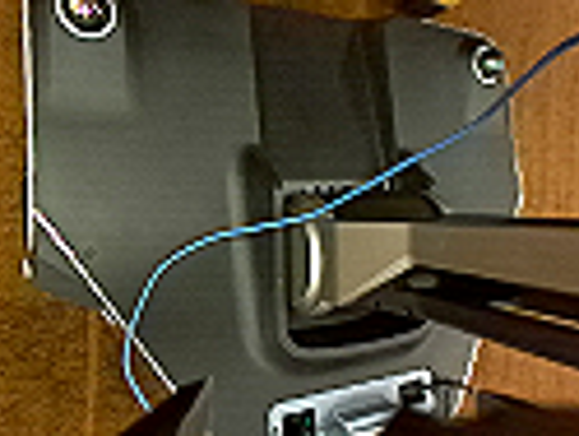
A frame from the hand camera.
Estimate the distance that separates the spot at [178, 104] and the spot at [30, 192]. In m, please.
0.165 m
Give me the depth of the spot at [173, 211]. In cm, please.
41.8 cm
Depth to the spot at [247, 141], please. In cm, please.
45.4 cm
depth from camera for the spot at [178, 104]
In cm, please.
43.2 cm
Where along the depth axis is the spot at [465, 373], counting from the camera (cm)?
58.0 cm
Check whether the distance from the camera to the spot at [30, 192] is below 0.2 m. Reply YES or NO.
NO
